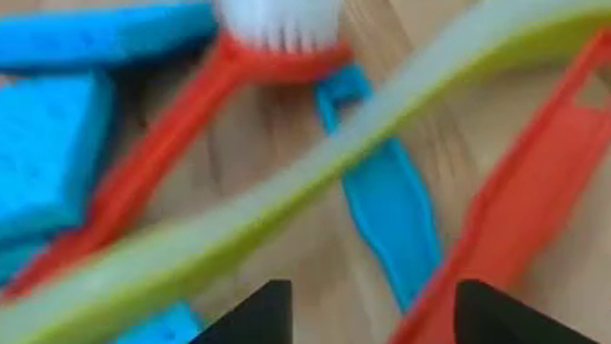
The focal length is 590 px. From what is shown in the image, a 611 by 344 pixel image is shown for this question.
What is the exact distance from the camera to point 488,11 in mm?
161

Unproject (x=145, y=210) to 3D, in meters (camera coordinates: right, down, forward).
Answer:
(-0.053, 0.013, 0.196)

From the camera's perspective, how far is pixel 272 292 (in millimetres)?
98

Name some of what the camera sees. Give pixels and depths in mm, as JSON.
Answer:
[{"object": "yellow-green brush", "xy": [338, 169], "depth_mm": 154}, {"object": "blue handle", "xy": [396, 241], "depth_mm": 150}, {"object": "red brush handle", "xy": [498, 239], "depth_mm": 128}]

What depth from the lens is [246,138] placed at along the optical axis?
0.665 feet

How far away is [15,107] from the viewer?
0.205 metres

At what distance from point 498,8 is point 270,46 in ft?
0.228

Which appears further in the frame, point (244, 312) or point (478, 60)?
point (478, 60)

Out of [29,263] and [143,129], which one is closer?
[29,263]

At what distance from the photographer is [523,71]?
0.588 feet

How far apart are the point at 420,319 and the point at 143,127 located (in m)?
0.139

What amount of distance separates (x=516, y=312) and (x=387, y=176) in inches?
3.06

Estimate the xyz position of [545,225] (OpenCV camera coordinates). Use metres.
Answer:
(0.053, 0.012, 0.127)

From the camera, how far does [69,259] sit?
0.574ft

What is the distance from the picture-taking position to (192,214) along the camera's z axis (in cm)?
18.9

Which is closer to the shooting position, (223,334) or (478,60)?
(223,334)

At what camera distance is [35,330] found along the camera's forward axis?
0.471 ft

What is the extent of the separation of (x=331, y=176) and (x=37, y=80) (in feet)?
0.414
